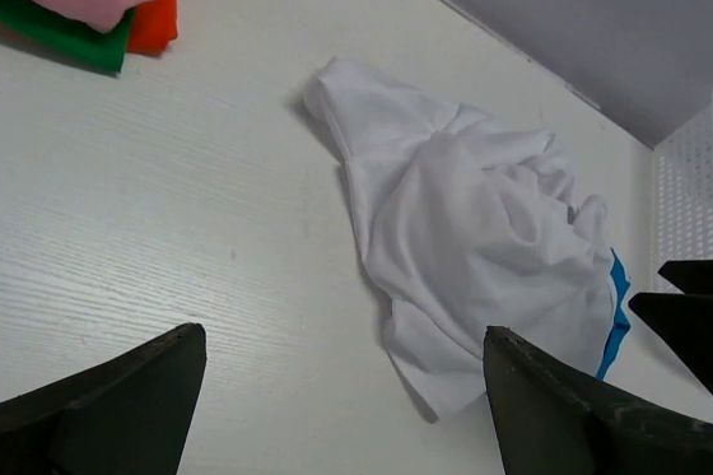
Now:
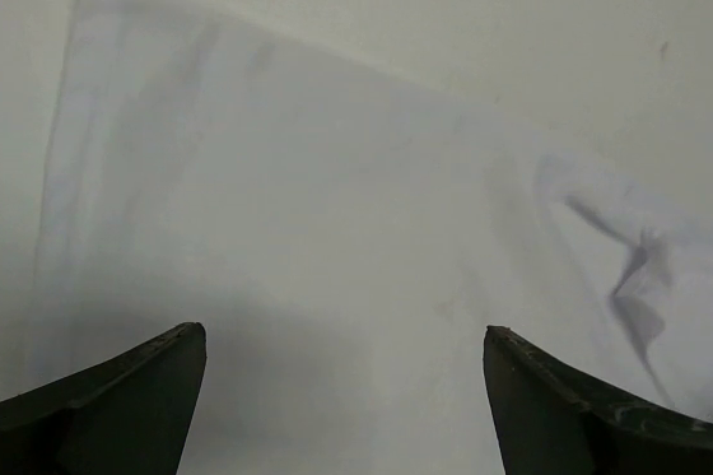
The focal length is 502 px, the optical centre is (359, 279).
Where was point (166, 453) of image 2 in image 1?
on the gripper
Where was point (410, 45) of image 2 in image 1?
[274, 140]
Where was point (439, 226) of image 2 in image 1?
[319, 257]
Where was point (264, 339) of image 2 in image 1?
hidden
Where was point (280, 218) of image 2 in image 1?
[201, 262]
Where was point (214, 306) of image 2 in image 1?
[159, 331]
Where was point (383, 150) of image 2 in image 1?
[268, 209]
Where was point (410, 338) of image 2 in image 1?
[314, 342]
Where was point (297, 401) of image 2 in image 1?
[235, 401]
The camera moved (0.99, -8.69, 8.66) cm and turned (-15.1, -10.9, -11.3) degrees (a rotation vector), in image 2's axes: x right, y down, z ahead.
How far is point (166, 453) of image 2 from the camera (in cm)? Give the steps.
Match in image 1: it moves with the camera, so can't triangulate
Depth by eye: about 12.2 cm
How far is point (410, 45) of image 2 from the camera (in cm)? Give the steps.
Match in image 1: (274, 140)
Lens distortion: small
Without the rotation = (274, 140) rotated by (15.1, 10.9, 11.3) degrees = (412, -21)
Shift in y = -21 - 45 = -66 px
Pixels from centre = -21 - 279 = -300 px
Depth = (focal length * move down - pixels from centre * move ahead) / shift = (502 * (-8.69) - (-300) * 8.66) / (-66) = (-4362.38 - (-2598)) / (-66) = -1764.38 / (-66) = 26.7 cm
